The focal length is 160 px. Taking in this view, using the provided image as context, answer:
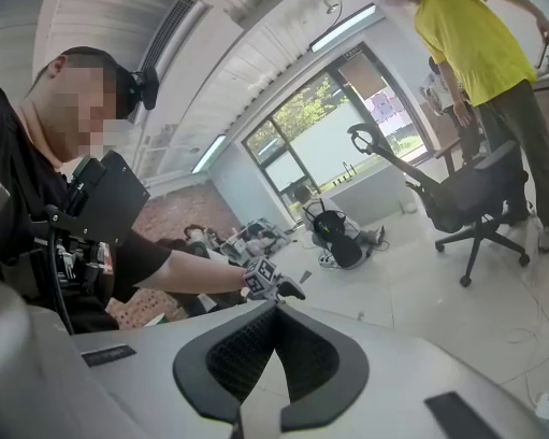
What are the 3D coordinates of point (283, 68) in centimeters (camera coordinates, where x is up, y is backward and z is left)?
(477.9, -390.6, -32.3)

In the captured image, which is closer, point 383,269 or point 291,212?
point 383,269

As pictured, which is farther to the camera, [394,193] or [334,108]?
[334,108]

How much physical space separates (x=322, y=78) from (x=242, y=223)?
22.587ft

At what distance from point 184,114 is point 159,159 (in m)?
1.869

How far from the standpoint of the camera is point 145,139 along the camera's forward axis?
279.1 cm

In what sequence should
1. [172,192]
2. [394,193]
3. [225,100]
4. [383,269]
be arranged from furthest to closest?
[172,192] > [225,100] > [394,193] > [383,269]

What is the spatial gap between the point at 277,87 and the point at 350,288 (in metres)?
5.898

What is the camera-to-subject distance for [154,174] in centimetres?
447.9

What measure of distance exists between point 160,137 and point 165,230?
310.2cm

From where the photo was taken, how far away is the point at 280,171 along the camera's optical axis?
248.82 inches

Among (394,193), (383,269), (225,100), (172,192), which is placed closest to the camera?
(383,269)

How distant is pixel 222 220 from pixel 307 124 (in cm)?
527.6

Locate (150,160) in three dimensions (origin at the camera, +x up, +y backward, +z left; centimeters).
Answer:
(186.6, -412.4, 394.0)

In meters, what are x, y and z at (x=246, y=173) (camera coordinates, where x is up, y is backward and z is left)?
(1.933, -6.510, 1.177)

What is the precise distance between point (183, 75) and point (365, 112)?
17.112ft

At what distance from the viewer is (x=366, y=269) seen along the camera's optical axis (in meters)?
2.014

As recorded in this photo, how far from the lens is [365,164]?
4.901 meters

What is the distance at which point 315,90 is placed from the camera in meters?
4.602

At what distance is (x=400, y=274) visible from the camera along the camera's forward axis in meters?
1.542

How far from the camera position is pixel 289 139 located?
5.666m

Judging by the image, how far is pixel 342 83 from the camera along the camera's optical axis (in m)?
4.152
